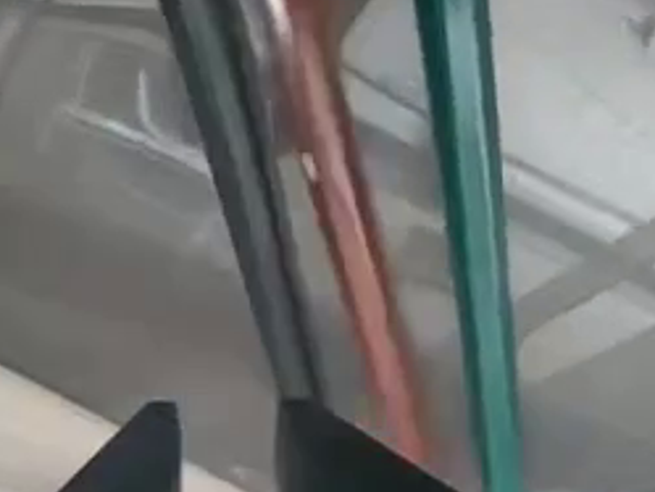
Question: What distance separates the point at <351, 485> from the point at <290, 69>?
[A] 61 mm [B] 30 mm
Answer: [A]

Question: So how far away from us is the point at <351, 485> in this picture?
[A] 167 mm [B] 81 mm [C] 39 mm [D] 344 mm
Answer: [B]

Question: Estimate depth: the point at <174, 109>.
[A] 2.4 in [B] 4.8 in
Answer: [B]

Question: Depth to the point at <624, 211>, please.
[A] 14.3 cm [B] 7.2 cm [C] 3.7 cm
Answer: [A]

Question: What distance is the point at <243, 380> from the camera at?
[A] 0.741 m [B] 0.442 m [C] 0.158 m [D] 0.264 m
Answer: [C]

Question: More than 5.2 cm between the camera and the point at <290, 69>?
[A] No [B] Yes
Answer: [B]

